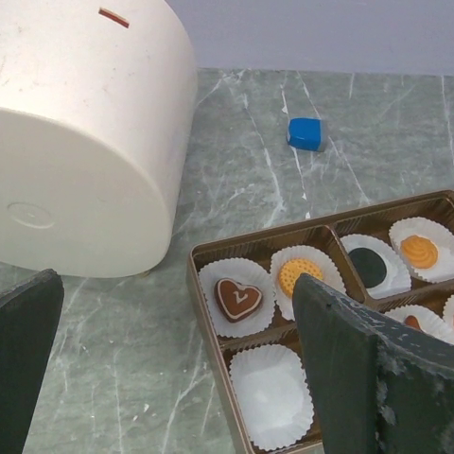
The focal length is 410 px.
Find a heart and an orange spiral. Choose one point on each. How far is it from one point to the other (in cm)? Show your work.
Heart: at (237, 298), depth: about 42.4 cm
Orange spiral: at (420, 250), depth: about 46.6 cm
Gap across the image: about 22.0 cm
Depth gap = 46.6 - 42.4 = 4.2 cm
Total distance = sqrt(gap across the image^2 + depth gap^2) = sqrt(22.0^2 + 4.2^2) = 22.4 cm
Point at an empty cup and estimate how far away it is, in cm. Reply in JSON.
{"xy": [270, 393], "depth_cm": 38.3}
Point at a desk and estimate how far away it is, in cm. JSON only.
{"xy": [106, 378], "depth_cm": 38.8}
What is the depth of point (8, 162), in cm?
27.1
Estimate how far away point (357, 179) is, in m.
0.535
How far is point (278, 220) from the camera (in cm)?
49.5
